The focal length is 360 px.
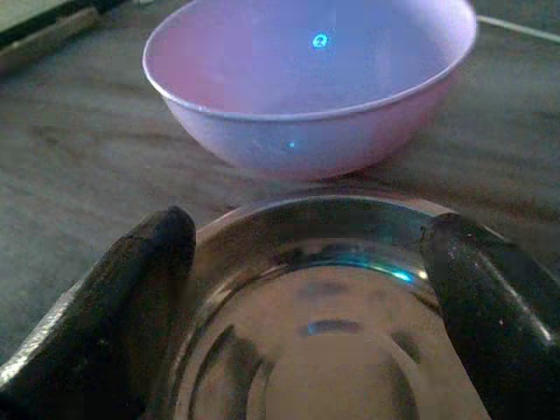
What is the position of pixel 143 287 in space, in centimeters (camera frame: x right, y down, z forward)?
(-2.6, 1.6, 6.7)

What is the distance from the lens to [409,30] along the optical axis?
0.543ft

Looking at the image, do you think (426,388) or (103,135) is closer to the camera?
(426,388)

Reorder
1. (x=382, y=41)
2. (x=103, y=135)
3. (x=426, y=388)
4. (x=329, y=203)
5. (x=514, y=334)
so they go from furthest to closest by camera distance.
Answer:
(x=103, y=135) → (x=382, y=41) → (x=329, y=203) → (x=426, y=388) → (x=514, y=334)

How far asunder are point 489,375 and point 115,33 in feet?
1.32

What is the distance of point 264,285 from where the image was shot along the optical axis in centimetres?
12.8

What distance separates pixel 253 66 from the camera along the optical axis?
0.646 feet

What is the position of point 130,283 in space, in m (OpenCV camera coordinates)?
(-0.027, 0.014, 0.065)

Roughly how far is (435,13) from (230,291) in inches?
5.71

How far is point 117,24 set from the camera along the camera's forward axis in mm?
364

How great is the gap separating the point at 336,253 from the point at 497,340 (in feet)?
0.22

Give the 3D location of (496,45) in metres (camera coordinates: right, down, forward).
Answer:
(0.143, -0.105, 0.231)

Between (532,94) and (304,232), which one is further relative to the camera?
(532,94)

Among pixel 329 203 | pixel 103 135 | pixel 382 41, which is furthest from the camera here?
pixel 103 135

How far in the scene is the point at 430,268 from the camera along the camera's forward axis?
0.299 ft

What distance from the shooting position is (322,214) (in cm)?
12.9

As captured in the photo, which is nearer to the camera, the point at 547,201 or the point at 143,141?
the point at 547,201

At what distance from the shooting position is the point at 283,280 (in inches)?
5.05

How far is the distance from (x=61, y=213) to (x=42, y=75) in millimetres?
197

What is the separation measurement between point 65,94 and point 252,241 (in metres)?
0.24

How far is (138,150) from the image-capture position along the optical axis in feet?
0.69

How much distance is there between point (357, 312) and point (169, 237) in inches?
2.76

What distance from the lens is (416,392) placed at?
0.331ft
